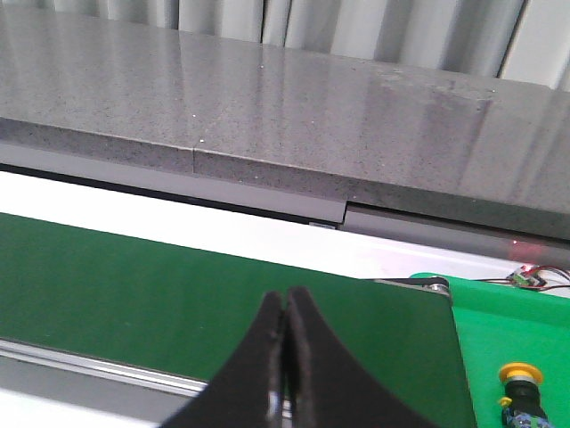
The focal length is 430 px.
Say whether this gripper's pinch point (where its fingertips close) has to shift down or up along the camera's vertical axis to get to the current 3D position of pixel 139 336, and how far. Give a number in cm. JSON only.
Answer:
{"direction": "down", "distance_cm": 7.8}

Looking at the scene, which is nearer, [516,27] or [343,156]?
[343,156]

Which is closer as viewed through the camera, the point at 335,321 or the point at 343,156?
the point at 335,321

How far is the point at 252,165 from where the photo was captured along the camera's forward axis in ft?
1.920

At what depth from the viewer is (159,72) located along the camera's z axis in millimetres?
822

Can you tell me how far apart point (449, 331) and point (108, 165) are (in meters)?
0.504

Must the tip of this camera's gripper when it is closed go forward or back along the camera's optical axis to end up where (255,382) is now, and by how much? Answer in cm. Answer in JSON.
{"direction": "back", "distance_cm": 4.5}

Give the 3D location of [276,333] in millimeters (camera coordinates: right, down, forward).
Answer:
(-2, 26, 89)

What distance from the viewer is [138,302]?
396mm

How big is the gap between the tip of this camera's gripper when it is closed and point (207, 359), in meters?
0.262

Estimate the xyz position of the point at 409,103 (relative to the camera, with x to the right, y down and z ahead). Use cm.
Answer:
(22.7, -19.0, 82.4)

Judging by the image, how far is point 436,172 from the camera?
60.2 cm

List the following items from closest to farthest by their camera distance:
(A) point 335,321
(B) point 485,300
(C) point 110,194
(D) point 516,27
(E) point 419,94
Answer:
(A) point 335,321 < (B) point 485,300 < (C) point 110,194 < (E) point 419,94 < (D) point 516,27

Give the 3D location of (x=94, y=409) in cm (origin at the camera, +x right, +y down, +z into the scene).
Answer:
(-16.8, 17.7, 38.1)

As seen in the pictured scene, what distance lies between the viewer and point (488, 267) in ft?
1.919

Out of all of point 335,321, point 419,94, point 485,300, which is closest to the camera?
point 335,321

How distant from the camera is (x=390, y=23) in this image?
1.009 m

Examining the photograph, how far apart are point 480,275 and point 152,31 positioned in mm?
912

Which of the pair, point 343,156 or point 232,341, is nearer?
point 232,341

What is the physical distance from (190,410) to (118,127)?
0.608m

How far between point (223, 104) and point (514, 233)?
47.7cm

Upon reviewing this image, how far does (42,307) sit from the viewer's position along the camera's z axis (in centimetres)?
38.1

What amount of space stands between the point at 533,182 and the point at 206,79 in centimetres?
57.1

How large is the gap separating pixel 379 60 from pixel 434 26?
5.39 inches

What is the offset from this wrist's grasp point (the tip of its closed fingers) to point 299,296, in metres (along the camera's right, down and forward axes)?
(0.002, -0.009, -0.008)

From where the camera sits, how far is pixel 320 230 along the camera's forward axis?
61.7 cm

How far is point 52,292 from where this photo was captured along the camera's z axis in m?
0.395
